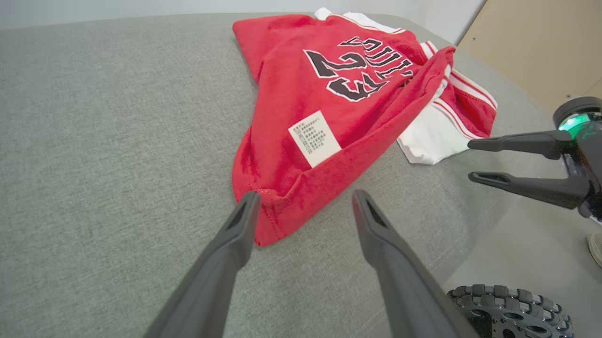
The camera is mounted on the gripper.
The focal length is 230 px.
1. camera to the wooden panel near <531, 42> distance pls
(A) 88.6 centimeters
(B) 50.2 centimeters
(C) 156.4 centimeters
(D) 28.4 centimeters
(A) 88.6 centimeters
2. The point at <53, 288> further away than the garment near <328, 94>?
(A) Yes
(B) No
(B) No
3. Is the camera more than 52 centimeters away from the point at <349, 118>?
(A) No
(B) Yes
(A) No
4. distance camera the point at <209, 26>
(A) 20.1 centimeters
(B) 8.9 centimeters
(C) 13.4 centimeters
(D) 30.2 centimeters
(D) 30.2 centimeters
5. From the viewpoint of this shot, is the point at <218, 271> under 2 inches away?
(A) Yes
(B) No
(B) No
